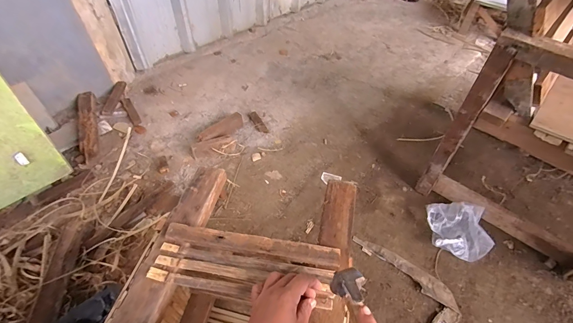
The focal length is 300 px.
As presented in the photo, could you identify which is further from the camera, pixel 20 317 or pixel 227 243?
pixel 20 317

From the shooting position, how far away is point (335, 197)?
56.2 cm

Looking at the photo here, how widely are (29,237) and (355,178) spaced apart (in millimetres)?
1023

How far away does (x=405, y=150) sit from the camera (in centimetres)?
116.1

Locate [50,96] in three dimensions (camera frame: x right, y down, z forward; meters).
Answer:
(-0.960, -0.262, 1.208)

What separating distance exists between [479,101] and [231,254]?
0.690 meters

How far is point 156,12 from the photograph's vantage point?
53.47 inches

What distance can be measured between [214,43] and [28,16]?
793 millimetres

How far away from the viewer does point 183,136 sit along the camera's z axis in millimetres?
1188

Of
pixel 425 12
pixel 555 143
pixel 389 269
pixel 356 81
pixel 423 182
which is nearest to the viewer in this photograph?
pixel 555 143

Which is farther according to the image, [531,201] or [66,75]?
[66,75]

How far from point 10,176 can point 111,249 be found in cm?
36.0

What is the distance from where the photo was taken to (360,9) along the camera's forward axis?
201.3cm

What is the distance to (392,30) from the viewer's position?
181.3cm

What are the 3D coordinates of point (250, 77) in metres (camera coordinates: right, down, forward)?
(-0.179, -0.425, 1.490)

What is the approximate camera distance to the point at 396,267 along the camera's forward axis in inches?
33.78

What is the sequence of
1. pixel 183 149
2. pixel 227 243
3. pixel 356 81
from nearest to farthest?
pixel 227 243 < pixel 183 149 < pixel 356 81

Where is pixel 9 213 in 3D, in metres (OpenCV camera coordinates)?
(-0.855, 0.162, 0.924)

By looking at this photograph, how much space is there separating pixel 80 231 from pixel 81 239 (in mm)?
31

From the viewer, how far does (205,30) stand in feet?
5.127

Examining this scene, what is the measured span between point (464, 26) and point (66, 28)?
2.032 metres

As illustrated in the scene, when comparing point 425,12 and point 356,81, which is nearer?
point 356,81

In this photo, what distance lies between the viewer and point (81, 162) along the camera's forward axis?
1.072m
